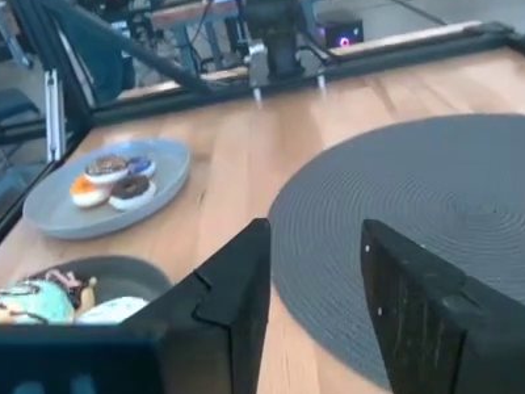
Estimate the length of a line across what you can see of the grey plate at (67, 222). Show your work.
Real span ≈ 18.5 cm
Opposite edges: (26, 217), (189, 162)
Span in pixels = √((189 - 26)² + (217 - 162)²) = 172 px
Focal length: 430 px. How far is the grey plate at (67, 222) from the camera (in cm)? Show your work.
Depth = focal length × real span / span in pixels = 430 × 18.5 / 172 = 46.2 cm
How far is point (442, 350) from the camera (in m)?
0.066
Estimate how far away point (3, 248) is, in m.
0.451
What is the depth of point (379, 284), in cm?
9.2
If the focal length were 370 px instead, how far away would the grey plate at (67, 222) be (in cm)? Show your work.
Depth = focal length × real span / span in pixels = 370 × 18.5 / 172 = 39.8 cm
